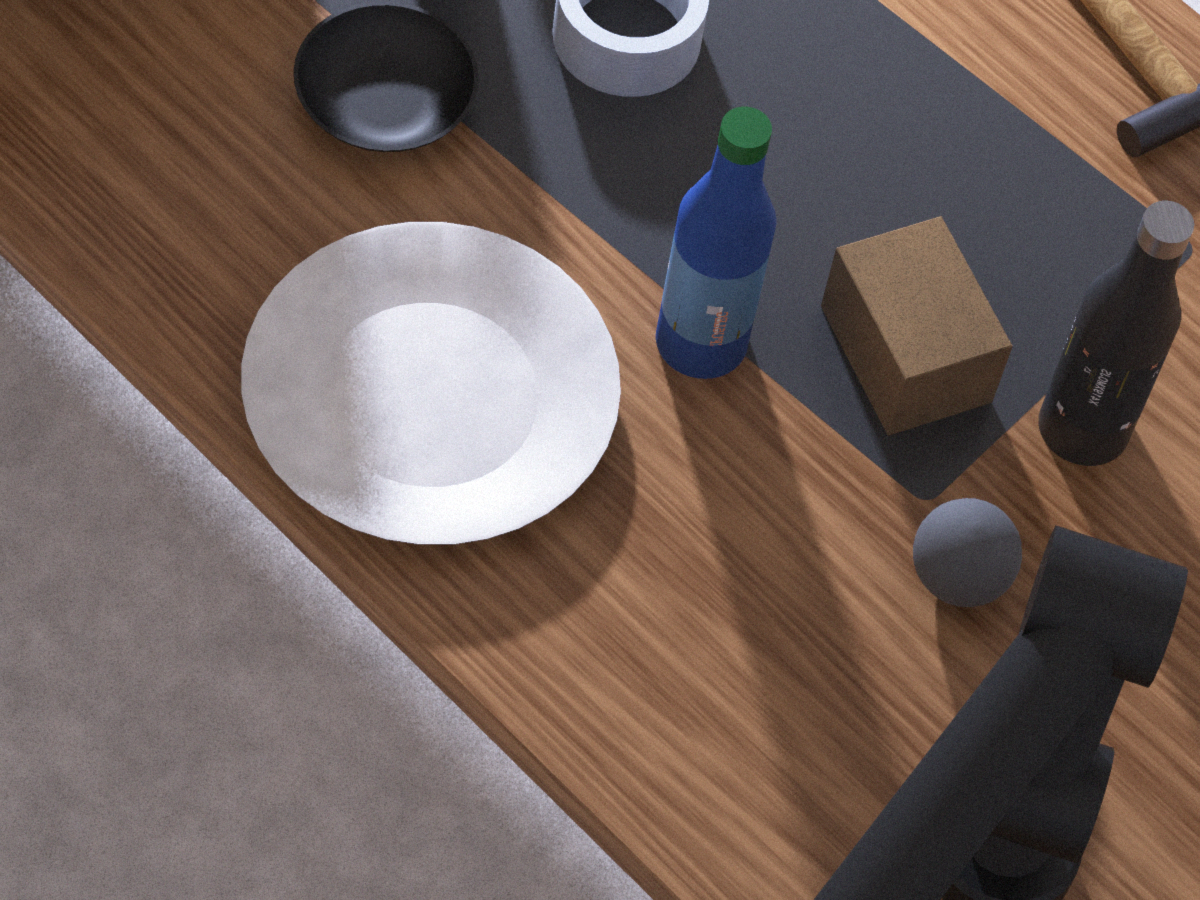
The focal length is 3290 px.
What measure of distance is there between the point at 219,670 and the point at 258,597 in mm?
82

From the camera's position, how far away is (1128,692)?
201.8cm

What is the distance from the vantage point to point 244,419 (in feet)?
6.76

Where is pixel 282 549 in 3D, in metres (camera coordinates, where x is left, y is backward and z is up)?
(0.293, -3.042, -0.092)

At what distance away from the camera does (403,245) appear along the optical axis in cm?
211.7

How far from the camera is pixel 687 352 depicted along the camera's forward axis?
208.4cm

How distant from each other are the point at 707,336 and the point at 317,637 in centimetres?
102.0

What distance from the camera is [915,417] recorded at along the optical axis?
2089 millimetres

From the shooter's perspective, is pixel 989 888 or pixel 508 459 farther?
pixel 508 459

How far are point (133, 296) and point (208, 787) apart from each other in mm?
907

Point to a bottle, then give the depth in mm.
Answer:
(719, 254), 1986 mm

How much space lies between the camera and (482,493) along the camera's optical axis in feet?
6.69

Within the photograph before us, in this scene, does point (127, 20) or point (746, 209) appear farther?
point (127, 20)

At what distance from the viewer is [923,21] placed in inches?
89.37

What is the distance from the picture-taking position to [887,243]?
2.09 m

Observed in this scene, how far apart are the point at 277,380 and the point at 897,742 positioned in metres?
0.45

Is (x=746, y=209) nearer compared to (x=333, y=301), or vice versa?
(x=746, y=209)

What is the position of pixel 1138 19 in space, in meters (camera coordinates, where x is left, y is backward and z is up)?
(-0.369, -2.255, 0.295)
